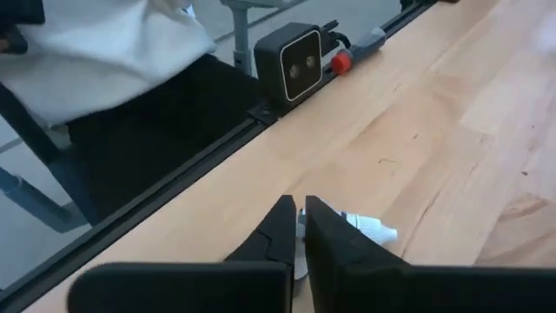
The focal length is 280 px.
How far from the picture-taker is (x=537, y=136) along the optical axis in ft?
0.591

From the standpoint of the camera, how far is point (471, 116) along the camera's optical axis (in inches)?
7.84

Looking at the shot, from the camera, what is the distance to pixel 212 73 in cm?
67.4

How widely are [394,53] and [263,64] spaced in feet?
0.470

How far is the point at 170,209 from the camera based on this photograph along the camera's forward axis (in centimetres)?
17.4

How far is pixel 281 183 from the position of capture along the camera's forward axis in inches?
7.00

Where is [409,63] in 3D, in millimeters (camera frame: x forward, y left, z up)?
(252, -121, 85)

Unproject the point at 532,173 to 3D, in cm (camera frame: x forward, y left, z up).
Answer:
(16.2, -14.9, -0.9)

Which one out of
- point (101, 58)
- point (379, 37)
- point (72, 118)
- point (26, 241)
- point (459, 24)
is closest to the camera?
point (379, 37)

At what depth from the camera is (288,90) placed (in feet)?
0.683

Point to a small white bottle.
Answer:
[369, 228]

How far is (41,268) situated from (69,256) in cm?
1.4

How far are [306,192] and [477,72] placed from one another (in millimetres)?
186

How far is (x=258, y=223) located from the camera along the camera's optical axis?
16.1 cm

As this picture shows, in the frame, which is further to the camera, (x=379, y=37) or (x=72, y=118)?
(x=72, y=118)

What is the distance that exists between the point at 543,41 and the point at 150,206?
0.356 meters

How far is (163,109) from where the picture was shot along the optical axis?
624 mm

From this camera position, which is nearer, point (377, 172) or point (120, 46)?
point (377, 172)
